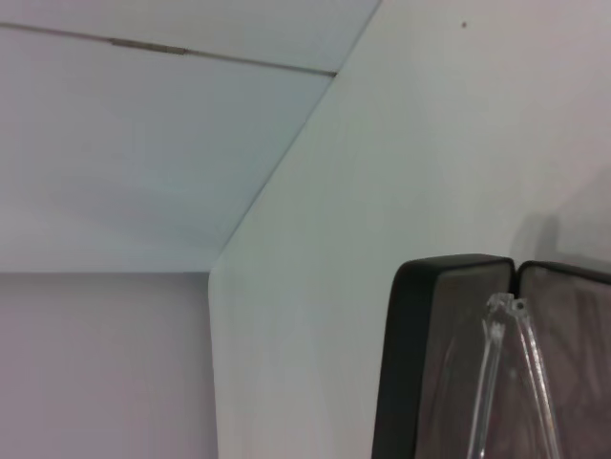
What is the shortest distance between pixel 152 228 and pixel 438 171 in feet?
1.178

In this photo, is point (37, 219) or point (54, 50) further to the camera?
point (37, 219)

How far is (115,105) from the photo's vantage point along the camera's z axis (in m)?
0.413

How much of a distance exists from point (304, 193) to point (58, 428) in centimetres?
38.3

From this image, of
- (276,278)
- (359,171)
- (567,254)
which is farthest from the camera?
(276,278)

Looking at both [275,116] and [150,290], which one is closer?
[275,116]

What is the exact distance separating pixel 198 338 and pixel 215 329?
0.024m

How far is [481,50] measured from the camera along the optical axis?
27.7 centimetres

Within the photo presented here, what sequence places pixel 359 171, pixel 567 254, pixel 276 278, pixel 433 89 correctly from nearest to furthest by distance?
pixel 567 254 → pixel 433 89 → pixel 359 171 → pixel 276 278

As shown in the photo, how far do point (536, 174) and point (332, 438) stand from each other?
0.247 meters

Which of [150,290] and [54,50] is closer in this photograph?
[54,50]

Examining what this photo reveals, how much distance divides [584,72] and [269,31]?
21.2 cm

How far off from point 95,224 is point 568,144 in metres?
0.452

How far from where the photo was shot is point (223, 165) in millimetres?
501

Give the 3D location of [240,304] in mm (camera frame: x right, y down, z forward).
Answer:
(-77, 79, 622)

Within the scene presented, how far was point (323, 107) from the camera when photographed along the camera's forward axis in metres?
0.445

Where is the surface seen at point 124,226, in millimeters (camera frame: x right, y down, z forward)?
(-184, -5, 569)

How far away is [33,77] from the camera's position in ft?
1.240

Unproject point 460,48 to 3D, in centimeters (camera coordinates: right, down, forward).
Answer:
(7.5, -9.2, 29.3)

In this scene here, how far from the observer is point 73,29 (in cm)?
34.8

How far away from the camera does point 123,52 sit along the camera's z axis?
37.0cm

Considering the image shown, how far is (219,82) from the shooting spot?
407mm

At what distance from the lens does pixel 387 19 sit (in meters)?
0.365
